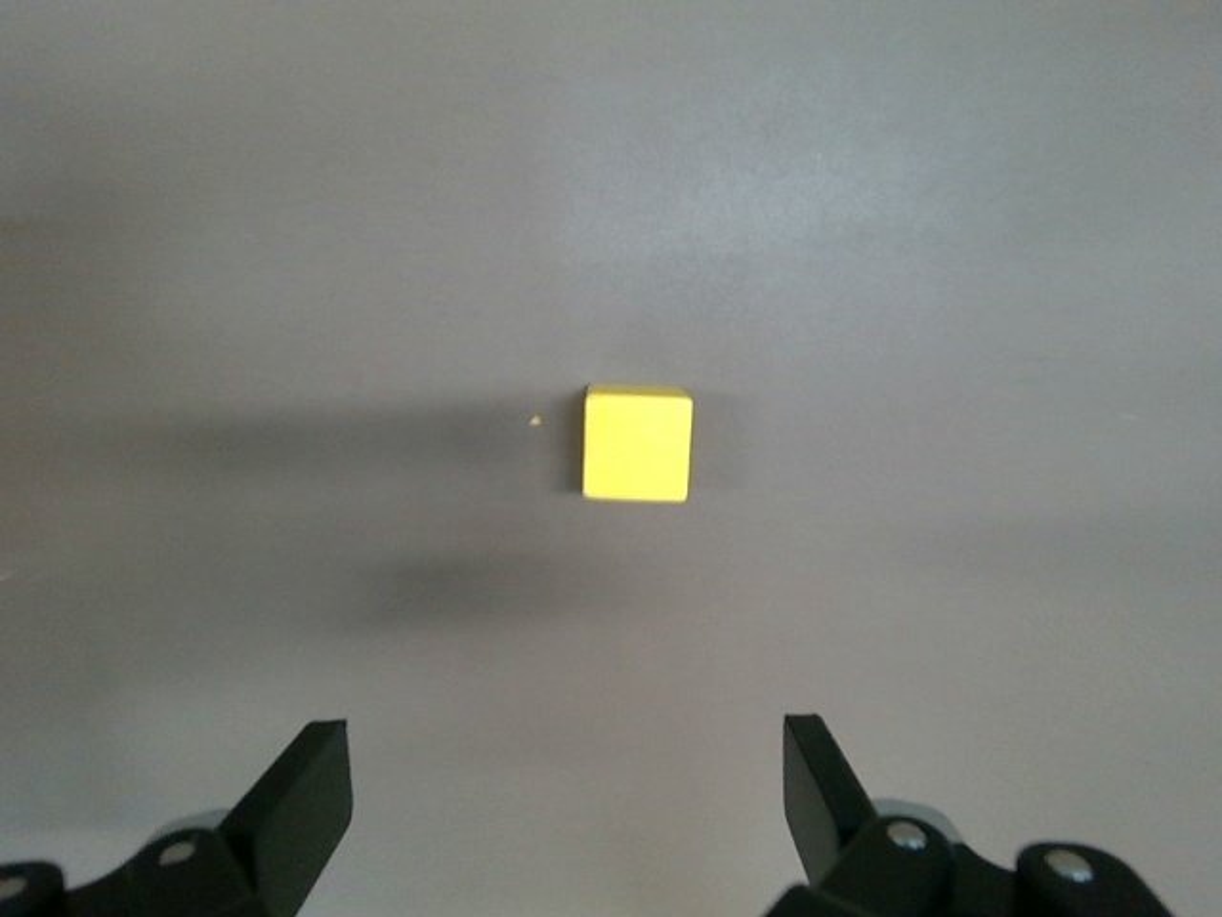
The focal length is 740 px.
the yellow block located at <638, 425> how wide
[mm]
about 48 mm

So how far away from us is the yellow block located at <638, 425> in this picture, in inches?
about 13 in

